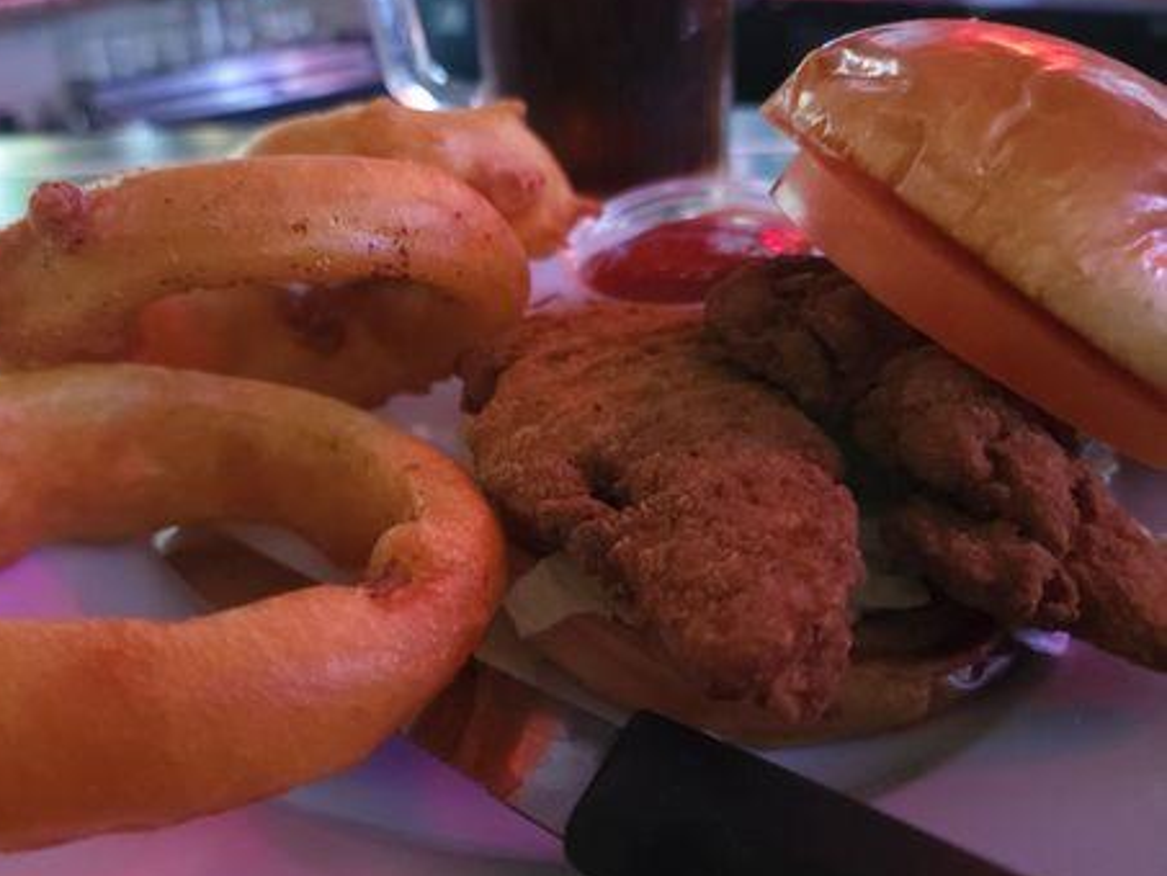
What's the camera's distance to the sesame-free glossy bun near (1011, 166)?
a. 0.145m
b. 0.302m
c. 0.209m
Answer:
b. 0.302m
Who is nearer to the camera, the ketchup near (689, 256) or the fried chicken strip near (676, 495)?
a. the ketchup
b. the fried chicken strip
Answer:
b. the fried chicken strip
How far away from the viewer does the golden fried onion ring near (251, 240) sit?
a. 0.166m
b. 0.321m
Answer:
b. 0.321m
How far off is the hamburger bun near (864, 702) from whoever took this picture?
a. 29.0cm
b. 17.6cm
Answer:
a. 29.0cm
